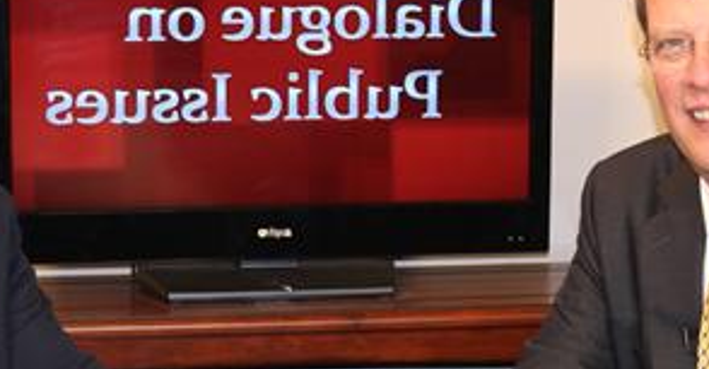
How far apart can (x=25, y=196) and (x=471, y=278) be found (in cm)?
86

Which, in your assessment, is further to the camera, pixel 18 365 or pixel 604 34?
pixel 604 34

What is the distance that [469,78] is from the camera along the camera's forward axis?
4.50 metres

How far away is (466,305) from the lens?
429cm

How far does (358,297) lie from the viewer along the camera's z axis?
4.38 m

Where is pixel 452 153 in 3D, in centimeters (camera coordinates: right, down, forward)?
(18, -6, 452)

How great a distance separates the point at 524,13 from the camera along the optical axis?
4.49 metres

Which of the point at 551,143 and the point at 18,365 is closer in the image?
the point at 18,365

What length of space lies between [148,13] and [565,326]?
4.90ft

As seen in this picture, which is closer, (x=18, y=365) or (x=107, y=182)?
(x=18, y=365)

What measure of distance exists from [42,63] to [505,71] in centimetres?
85

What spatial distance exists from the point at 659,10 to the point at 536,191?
157 cm

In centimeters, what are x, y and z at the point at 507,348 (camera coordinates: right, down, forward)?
(27, 29, 427)

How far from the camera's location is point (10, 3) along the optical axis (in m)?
4.29

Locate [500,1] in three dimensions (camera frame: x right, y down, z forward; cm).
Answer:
(27, -33, 448)

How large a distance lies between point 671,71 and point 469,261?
183 cm

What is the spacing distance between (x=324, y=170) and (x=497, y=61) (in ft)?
1.23

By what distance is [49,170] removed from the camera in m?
4.38

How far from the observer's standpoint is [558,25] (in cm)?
475

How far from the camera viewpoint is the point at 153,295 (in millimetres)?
4389

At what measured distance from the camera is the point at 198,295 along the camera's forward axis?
4316mm
